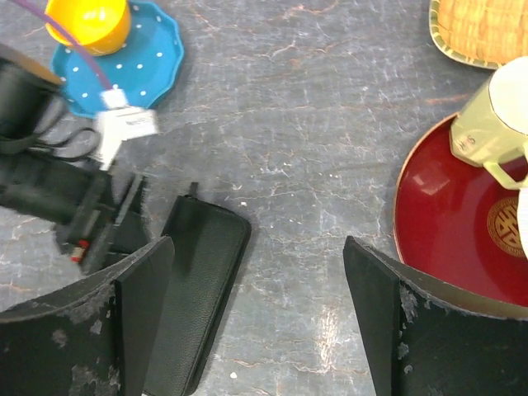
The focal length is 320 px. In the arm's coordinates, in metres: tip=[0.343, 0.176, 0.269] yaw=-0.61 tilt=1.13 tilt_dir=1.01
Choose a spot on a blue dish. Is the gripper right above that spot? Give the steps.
Blue dish: pixel (143, 68)
Spot straight below the gripper: (282, 269)
Offset right in the picture ≈ -0.191 m
Offset up in the picture ≈ 0.286 m
Picture right, in the arm's axes = (cos(yaw), sin(yaw)) = (cos(-0.61), sin(-0.61)) = (0.820, -0.573)
Picture up, in the arm's axes = (-sin(yaw), cos(yaw)) = (0.573, 0.820)
Move = offset right × picture right + offset up × picture up = -0.191 × (0.820, -0.573) + 0.286 × (0.573, 0.820) = (0.007, 0.344) m
Target = tip + move = (0.343, 0.176) + (0.007, 0.344) = (0.350, 0.520) m
Distance to move = √(0.007² + 0.344²) = 0.344 m
Lined up (within 0.02 m)? 0.344 ≥ 0.02, so no
